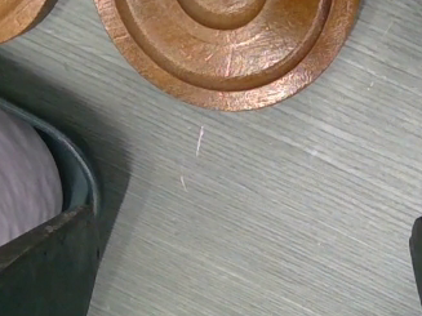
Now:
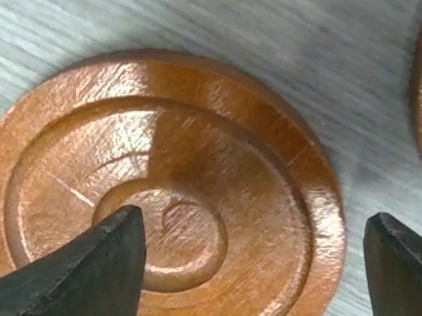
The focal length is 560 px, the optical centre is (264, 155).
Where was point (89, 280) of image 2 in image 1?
on the gripper
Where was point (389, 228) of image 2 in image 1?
on the gripper
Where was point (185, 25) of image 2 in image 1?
out of view
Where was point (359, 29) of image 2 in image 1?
out of view
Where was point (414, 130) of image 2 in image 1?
out of view
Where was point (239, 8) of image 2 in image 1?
out of view
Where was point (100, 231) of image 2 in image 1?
on the gripper
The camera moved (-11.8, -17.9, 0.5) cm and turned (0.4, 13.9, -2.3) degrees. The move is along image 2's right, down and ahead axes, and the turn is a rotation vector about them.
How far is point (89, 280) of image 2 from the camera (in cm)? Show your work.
In image 1: it moves with the camera, so can't triangulate
Depth: about 10.3 cm
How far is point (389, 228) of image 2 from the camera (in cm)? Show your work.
In image 1: it moves with the camera, so can't triangulate
Depth: about 12.7 cm
